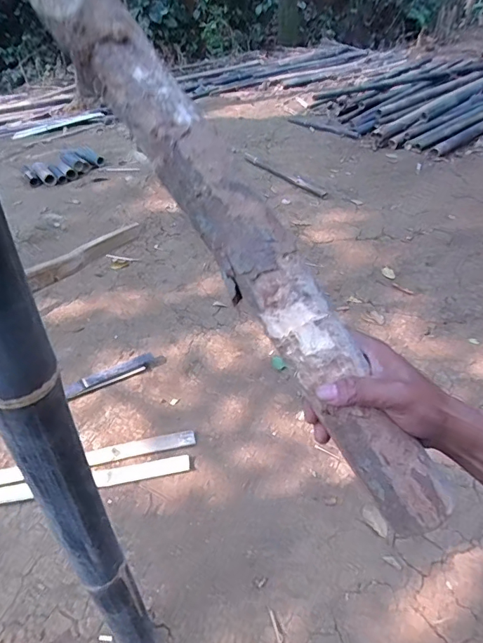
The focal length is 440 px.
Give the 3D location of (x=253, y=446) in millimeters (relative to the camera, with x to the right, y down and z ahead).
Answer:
(41, 442, 1614)

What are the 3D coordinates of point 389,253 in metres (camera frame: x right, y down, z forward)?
(0.831, -0.390, 2.481)

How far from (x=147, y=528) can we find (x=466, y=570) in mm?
967

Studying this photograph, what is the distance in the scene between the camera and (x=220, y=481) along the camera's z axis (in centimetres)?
154.8

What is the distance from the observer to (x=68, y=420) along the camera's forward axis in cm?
60.4

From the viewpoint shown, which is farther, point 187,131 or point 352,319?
point 352,319

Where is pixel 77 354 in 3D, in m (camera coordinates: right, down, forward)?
(-0.753, 0.149, 2.032)

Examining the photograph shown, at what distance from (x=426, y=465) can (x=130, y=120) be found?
1.221ft

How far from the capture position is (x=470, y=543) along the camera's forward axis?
1.385m

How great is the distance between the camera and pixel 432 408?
34.7 centimetres

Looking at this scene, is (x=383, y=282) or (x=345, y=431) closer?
(x=345, y=431)

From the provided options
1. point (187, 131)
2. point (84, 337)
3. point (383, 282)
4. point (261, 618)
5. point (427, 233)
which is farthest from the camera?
point (427, 233)

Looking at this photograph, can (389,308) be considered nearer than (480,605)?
No

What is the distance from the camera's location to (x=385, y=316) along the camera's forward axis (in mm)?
2144

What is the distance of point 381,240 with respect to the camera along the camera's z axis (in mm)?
2576

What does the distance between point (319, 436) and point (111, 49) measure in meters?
0.369

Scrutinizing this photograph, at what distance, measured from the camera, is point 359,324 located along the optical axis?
83.81 inches

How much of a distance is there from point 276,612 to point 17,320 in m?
1.207

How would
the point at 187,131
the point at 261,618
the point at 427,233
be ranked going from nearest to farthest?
the point at 187,131 < the point at 261,618 < the point at 427,233

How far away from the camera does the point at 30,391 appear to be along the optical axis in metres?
0.513

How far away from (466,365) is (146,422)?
1.352m

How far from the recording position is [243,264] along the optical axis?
357 mm

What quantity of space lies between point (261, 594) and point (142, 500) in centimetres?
47.2
